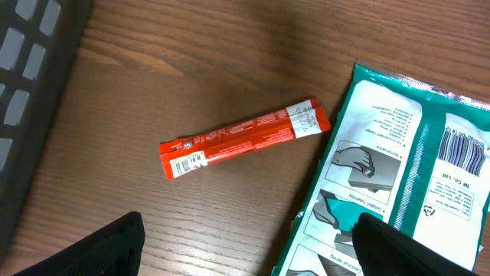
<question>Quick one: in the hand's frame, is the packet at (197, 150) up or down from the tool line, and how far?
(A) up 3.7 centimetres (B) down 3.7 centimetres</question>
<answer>B</answer>
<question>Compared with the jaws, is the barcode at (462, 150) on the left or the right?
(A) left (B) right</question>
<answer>B</answer>
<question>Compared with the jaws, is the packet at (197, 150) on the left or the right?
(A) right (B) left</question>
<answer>B</answer>
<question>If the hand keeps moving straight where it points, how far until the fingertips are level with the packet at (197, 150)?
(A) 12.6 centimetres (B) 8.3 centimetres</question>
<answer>A</answer>
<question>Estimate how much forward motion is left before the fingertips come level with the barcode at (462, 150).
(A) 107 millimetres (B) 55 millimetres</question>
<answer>A</answer>
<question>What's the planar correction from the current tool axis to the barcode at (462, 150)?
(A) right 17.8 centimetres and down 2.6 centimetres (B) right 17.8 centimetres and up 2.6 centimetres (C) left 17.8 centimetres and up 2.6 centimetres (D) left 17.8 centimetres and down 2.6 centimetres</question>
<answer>A</answer>
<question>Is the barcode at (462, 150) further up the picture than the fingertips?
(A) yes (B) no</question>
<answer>A</answer>
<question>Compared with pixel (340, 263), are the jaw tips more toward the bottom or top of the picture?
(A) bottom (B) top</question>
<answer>B</answer>
